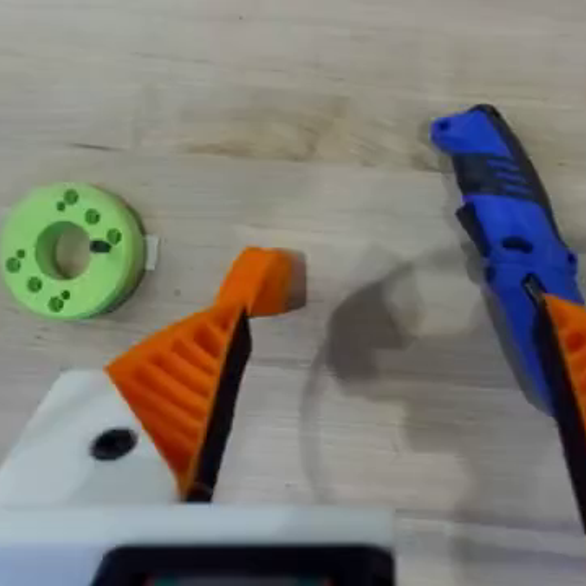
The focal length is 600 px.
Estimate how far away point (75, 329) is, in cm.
40.0
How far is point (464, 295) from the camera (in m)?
0.388
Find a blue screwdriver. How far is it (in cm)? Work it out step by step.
Pixel: (507, 228)
Edges: (483, 269), (563, 241)
Size in pixels = √((563 − 483)² + (269 − 241)²) = 85 px
Physical size ≈ 5.0 cm
Distance from the camera = focal length × physical size / size in pixels = 600 × 5.0 / 85 = 35.3 cm
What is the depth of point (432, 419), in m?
0.388
